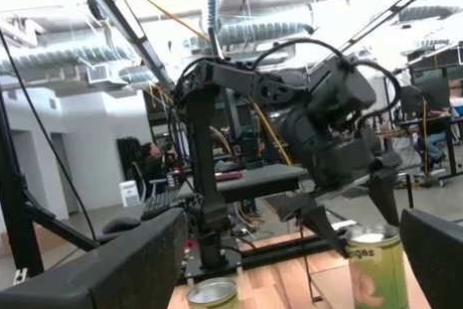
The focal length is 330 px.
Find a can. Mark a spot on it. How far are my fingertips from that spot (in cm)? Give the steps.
Where the fingertips would meet: pixel (298, 219), depth ≈ 10.9 cm
Can: pixel (376, 273), depth ≈ 38.6 cm
Ahead = object depth − fingertip depth = 38.6 − 10.9 = 27.7 cm
Right of the fingertips ≈ 12.0 cm
Down from the fingertips ≈ 11.2 cm
Total distance = √(ahead² + right² + down²) = √(27.7² + 12.0² + 11.2²) = 32.2 cm
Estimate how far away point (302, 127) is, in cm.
44.7
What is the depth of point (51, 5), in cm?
315.2
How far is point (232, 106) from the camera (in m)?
1.111
